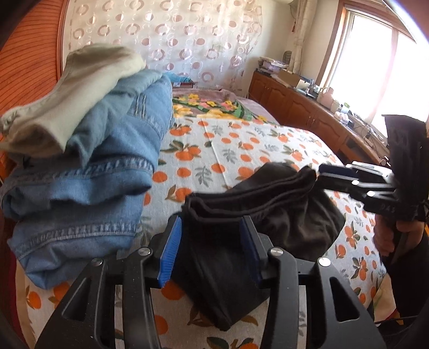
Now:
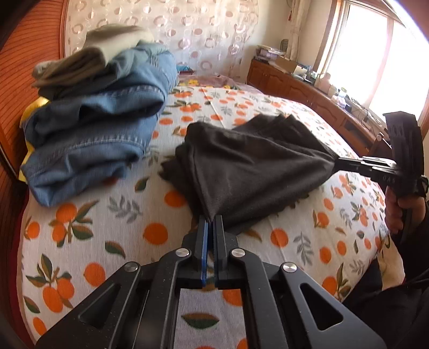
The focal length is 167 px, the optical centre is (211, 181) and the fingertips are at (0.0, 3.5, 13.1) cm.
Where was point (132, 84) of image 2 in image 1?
[110, 154]
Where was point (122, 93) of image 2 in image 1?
[98, 171]
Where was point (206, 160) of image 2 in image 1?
[209, 251]
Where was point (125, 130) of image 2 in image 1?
[109, 216]
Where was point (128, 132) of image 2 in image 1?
[113, 218]
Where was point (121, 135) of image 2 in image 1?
[105, 223]
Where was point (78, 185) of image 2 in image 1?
[69, 273]
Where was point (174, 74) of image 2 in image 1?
[168, 114]
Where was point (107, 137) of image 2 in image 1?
[90, 229]
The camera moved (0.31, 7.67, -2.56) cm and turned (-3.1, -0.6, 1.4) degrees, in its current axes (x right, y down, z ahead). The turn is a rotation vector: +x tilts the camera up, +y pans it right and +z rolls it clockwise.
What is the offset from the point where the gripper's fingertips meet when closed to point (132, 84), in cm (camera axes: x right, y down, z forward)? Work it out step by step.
Same point in image 1: (110, 154)
Lens distortion: too large to triangulate
Depth: about 13.7 cm
Right of the camera: about -8.2 cm
Down from the camera: about -10.1 cm
From the fingertips = (right, down, depth) - fingertips = (-8.2, -10.1, 13.7) - (0.0, 3.5, 13.1) = (-8.2, -13.6, 0.6) cm
Between the fingers? no
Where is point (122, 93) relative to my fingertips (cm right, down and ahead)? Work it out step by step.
Same point in image 1: (98, 171)
Lens distortion: too large to triangulate
Depth: about 13.2 cm
Right of the camera: about -8.8 cm
Down from the camera: about -8.8 cm
From the fingertips = (right, down, depth) - fingertips = (-8.8, -8.8, 13.2) - (0.0, 3.5, 13.1) = (-8.8, -12.3, 0.1) cm
Between the fingers? no
